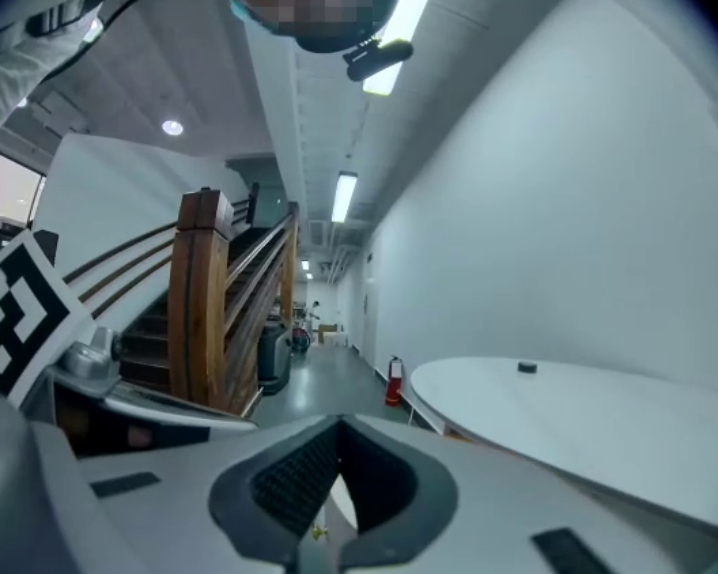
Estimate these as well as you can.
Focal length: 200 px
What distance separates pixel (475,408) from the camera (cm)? 25.4 centimetres.
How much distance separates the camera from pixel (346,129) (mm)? 1752 millimetres.
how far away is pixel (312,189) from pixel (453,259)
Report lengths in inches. 89.6 inches.
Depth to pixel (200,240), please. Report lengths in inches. 23.4 inches.
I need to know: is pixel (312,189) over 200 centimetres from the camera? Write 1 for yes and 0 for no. 1
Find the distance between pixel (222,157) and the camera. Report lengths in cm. 426.6 centimetres.
